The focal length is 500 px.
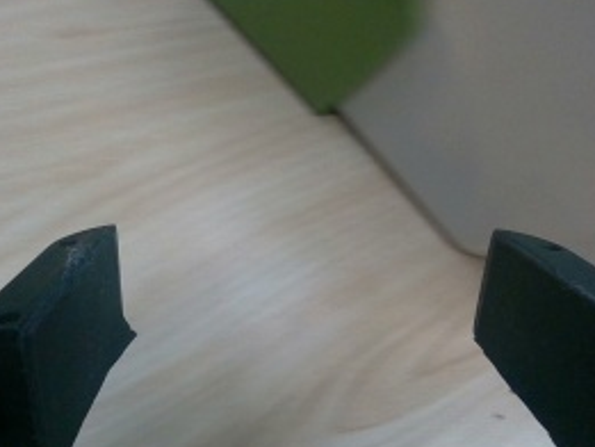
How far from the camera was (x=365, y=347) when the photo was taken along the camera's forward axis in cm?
18.4

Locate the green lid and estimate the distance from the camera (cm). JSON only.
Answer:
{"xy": [320, 26], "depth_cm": 22.3}

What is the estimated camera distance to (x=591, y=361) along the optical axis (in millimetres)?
75

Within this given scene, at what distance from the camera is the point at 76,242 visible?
0.290 feet

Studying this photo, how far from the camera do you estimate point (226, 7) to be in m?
0.273

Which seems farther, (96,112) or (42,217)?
(96,112)

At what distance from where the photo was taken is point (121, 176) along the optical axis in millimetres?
201

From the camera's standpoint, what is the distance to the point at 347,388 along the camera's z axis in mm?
173

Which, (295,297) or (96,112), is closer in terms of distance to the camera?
(295,297)

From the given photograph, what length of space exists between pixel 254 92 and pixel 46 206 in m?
0.116

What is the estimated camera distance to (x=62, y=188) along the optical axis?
0.628ft

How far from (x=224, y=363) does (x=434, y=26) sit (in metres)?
0.142

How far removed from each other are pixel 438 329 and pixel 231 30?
192 millimetres

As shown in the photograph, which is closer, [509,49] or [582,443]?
[582,443]

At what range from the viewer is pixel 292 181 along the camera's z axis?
8.77 inches

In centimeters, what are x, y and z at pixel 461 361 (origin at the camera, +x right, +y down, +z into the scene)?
(6.1, 5.2, 19.0)

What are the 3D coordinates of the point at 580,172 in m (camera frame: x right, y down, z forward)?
(0.088, -0.016, 0.164)

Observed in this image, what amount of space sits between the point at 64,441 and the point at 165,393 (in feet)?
0.286
